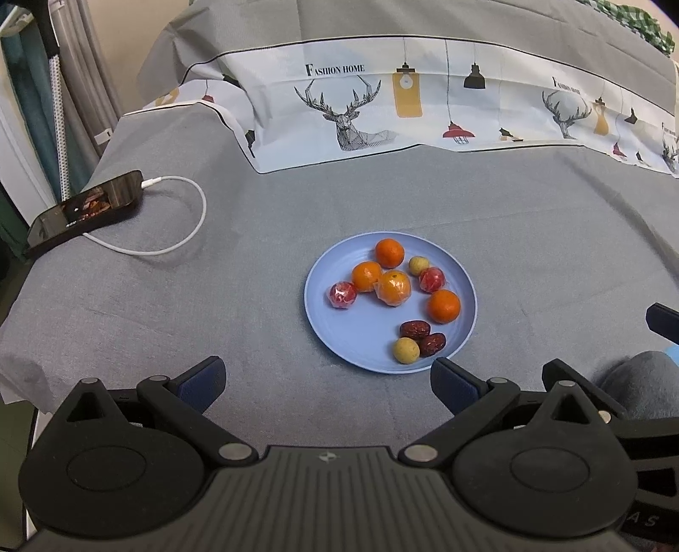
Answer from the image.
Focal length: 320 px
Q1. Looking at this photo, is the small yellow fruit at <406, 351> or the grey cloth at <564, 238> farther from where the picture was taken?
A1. The grey cloth

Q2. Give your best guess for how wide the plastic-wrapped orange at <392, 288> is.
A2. Roughly 40 millimeters

